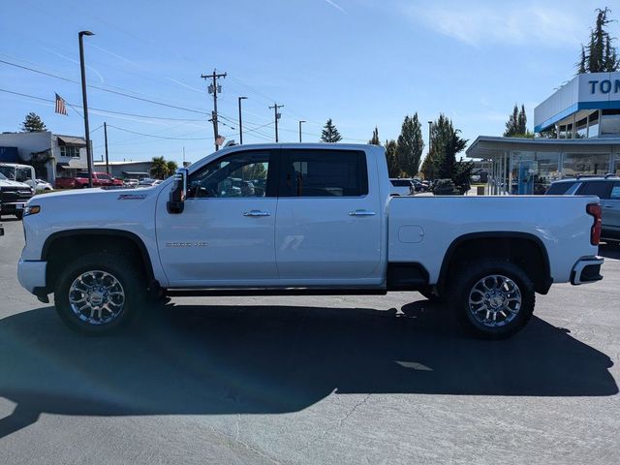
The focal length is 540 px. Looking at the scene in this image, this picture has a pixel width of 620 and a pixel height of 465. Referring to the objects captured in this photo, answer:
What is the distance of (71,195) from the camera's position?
18.8 feet

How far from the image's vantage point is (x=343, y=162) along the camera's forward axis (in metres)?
5.90

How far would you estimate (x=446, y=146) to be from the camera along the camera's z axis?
42188 millimetres

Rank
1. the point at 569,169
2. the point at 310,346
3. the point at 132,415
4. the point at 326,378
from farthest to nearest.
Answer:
the point at 569,169
the point at 310,346
the point at 326,378
the point at 132,415

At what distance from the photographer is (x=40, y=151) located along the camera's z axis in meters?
59.9

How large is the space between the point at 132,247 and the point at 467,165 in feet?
128

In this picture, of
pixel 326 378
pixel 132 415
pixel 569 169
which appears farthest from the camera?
pixel 569 169

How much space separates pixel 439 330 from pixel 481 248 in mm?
1078

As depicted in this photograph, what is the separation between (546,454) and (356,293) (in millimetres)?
2762

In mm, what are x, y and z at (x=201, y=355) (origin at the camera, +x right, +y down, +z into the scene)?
(-1079, 1214, 5328)

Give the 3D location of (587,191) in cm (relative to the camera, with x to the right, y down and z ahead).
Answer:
(712, -106, 1381)

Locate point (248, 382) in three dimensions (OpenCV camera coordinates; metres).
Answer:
(-0.53, 1.29, 4.62)

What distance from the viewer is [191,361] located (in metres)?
5.14

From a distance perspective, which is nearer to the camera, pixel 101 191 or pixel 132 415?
pixel 132 415

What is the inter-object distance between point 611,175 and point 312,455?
14.1m

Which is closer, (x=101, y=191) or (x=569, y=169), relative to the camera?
(x=101, y=191)

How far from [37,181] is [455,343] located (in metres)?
40.5

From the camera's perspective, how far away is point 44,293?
5801 mm

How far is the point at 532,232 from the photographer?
5664 millimetres

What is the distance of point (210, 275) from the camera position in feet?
18.9

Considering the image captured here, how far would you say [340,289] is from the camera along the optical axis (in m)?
5.81

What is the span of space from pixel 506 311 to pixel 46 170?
63.4 m

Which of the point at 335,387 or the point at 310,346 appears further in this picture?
the point at 310,346
